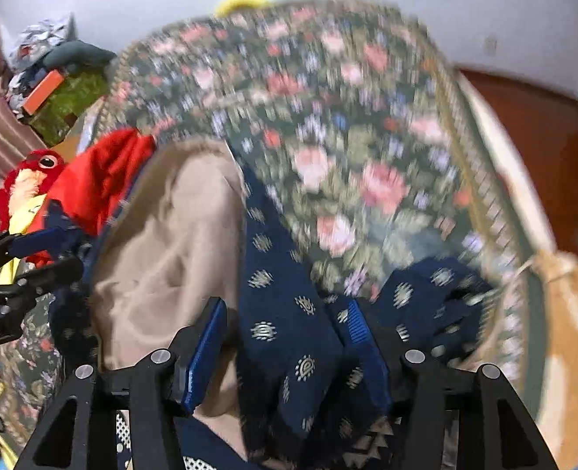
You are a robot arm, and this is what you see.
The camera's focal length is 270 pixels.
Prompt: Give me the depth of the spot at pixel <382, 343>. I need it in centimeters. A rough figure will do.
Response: Roughly 8 cm.

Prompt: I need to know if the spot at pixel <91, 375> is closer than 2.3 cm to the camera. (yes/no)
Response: no

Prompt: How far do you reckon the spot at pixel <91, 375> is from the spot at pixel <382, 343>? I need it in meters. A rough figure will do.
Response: That's roughly 0.09 m.

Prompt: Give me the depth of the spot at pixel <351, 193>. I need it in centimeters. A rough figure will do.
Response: I'd say 24 cm.

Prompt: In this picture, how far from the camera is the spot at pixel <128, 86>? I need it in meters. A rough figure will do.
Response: The depth is 0.44 m.

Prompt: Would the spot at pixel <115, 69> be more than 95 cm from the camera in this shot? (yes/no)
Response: no

